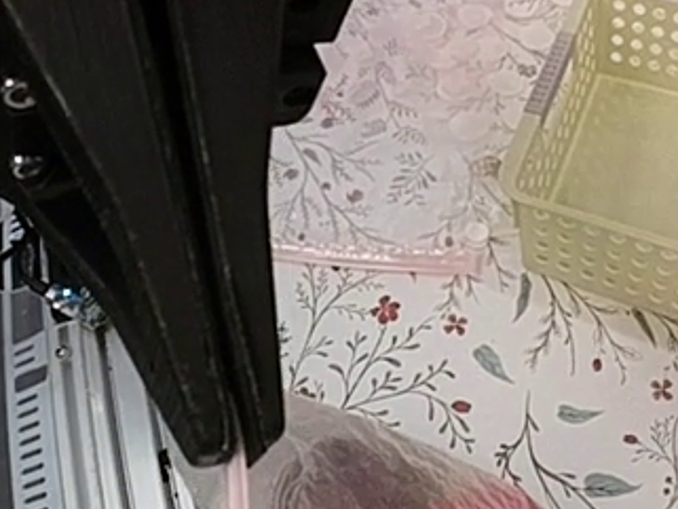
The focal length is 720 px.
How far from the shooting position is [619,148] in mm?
484

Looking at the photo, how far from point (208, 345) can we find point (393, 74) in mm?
519

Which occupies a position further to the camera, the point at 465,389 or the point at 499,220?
the point at 499,220

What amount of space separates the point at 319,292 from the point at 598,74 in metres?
0.273

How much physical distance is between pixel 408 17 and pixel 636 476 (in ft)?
1.401

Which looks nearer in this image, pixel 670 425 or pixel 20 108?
pixel 20 108

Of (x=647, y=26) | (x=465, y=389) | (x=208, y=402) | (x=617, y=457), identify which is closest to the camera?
(x=208, y=402)

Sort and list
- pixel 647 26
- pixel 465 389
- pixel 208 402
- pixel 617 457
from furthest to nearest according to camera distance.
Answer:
pixel 647 26 > pixel 465 389 > pixel 617 457 > pixel 208 402

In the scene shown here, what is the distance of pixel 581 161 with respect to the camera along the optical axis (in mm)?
484

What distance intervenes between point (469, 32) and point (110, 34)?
1.775 feet

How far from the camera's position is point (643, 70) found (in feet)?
1.650

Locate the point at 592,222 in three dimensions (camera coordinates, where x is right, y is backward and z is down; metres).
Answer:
(0.133, -0.364, -0.017)

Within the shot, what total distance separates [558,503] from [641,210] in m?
0.201

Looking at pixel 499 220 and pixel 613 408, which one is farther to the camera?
pixel 499 220

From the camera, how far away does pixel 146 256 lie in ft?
0.288

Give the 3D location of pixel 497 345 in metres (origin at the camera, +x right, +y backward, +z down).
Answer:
(0.096, -0.426, 0.054)

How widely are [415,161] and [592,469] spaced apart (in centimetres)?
25.3

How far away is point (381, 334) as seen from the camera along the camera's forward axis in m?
0.448

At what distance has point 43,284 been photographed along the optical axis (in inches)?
19.65

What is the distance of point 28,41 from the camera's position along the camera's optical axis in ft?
0.273

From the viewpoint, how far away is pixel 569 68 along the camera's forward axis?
0.449 meters

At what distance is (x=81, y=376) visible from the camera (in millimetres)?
476

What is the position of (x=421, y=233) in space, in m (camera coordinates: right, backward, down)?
(0.055, -0.484, -0.014)
